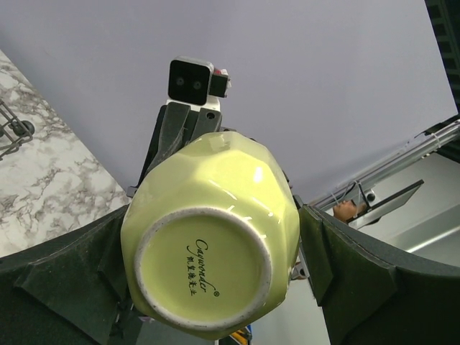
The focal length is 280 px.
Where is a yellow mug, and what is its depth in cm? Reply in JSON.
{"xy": [210, 229], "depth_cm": 9.5}
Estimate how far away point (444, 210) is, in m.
2.93
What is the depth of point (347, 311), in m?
0.09
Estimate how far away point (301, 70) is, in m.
0.75
